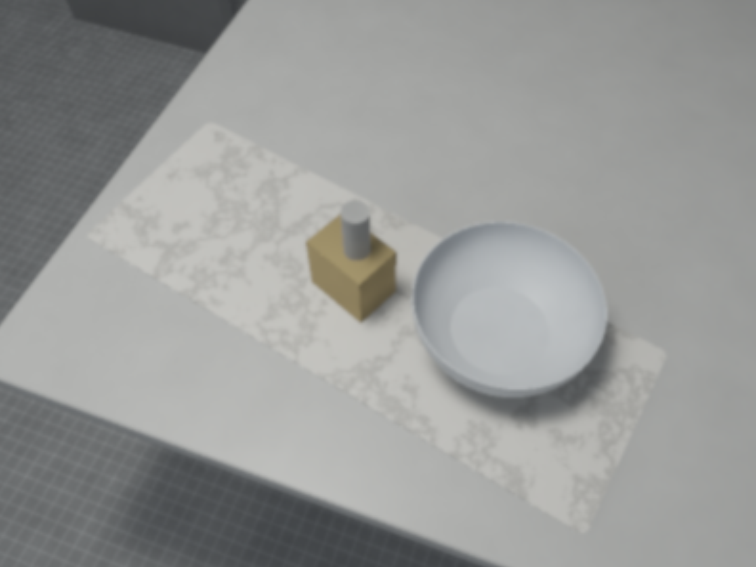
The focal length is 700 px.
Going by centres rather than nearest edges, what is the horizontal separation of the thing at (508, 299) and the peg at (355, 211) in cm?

~15.9 cm

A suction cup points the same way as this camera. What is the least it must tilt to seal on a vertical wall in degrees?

~58 deg

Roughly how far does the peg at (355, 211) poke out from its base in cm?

~6.2 cm

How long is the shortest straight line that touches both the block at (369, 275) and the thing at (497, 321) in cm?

~2.5 cm

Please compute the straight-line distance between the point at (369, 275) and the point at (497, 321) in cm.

~15.3 cm

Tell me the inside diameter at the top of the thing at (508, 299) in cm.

~18.8 cm

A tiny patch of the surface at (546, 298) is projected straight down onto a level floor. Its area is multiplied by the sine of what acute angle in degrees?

~58 deg

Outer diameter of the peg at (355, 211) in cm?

~2.7 cm

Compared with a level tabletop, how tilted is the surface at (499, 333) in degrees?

~0 deg

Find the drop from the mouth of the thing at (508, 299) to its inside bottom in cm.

~6.2 cm

